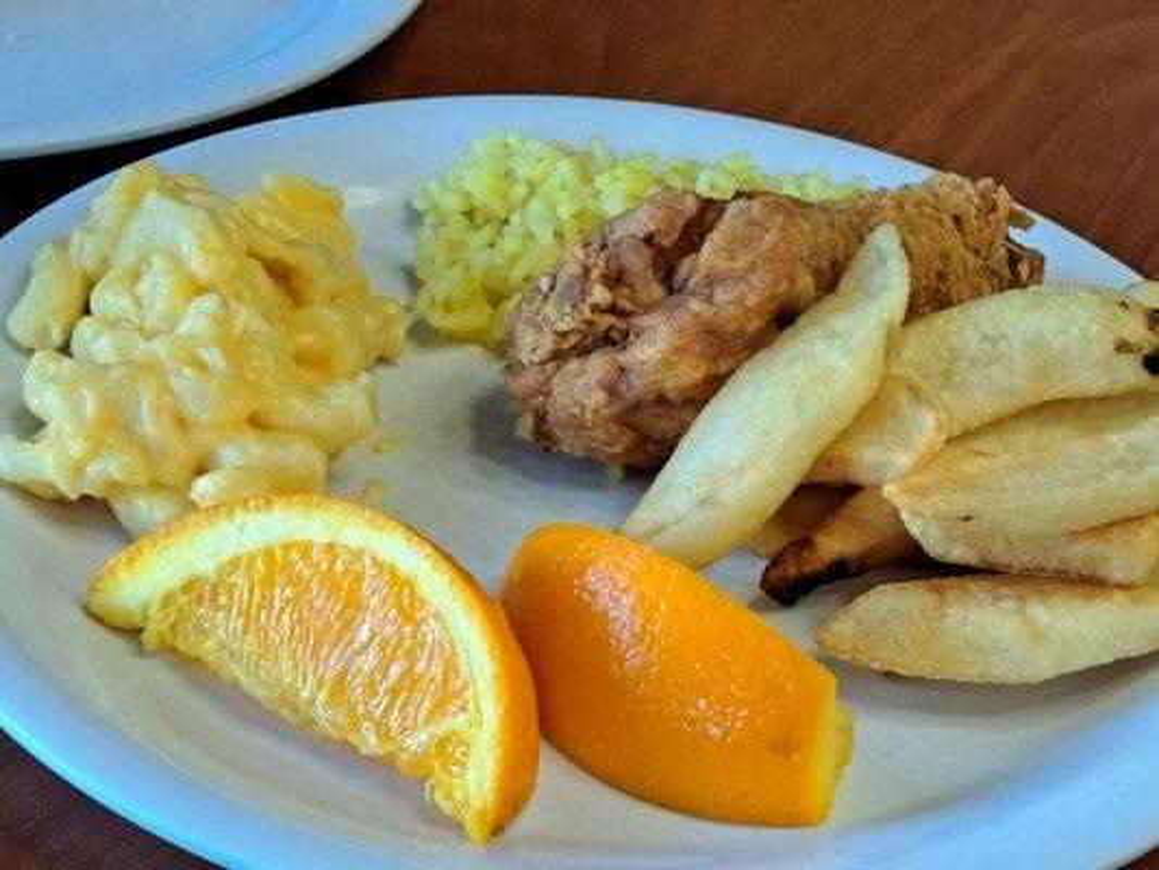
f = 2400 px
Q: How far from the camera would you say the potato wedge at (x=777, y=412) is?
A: Close to 427 millimetres.
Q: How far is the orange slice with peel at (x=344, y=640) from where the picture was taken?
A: Maybe 393 millimetres.
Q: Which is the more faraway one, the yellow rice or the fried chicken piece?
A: The yellow rice is deeper.
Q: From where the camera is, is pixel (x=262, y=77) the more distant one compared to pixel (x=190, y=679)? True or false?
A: True.
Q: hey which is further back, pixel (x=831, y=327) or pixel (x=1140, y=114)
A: Farther: pixel (x=1140, y=114)
